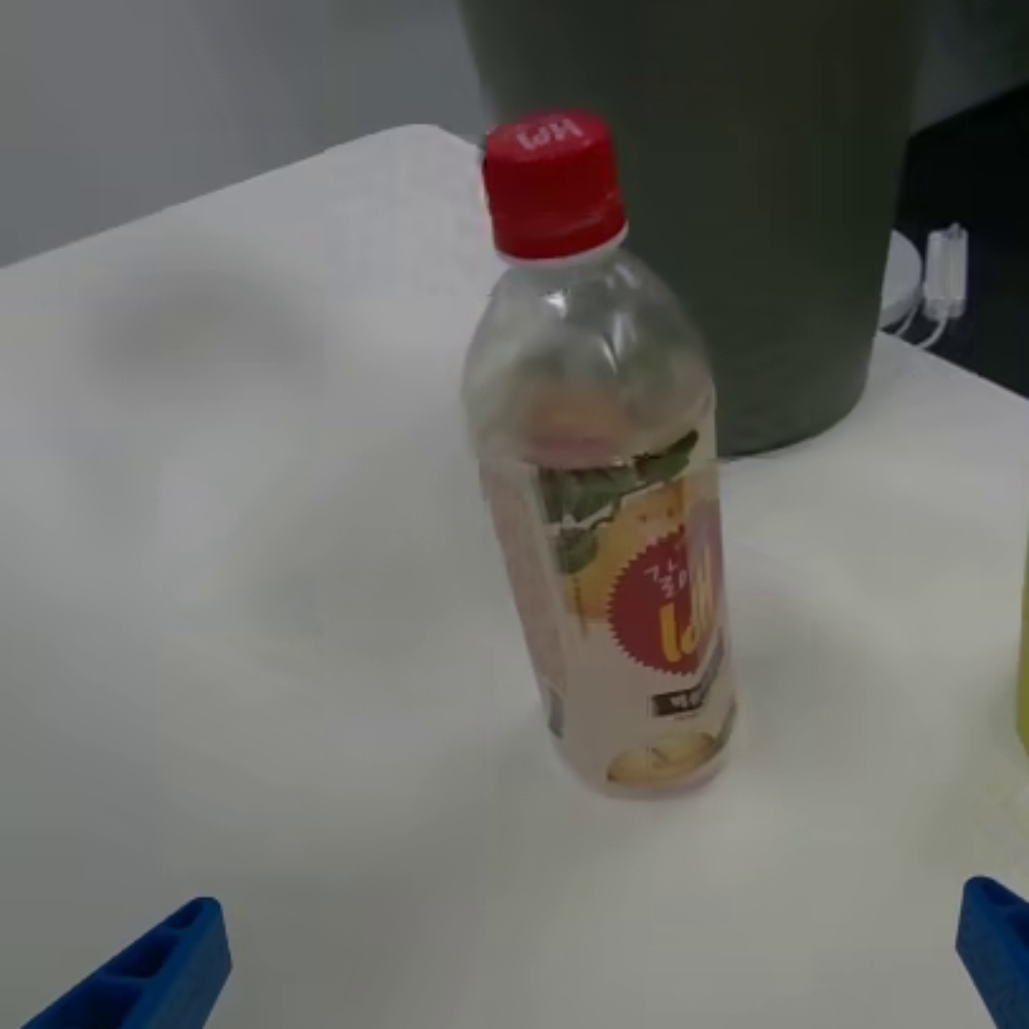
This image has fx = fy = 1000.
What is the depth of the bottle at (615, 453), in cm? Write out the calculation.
Actual span ≈ 6.3 cm
Opposite edges: (481, 472), (716, 439)
Span in the image = √((716 - 481)² + (472 - 439)²) = 237 px
Distance from the camera = focal length × actual span / span in the image = 1000 × 6.3 / 237 = 26.6 cm
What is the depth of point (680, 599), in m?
0.28
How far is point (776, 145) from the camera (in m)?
0.37
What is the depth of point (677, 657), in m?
0.30
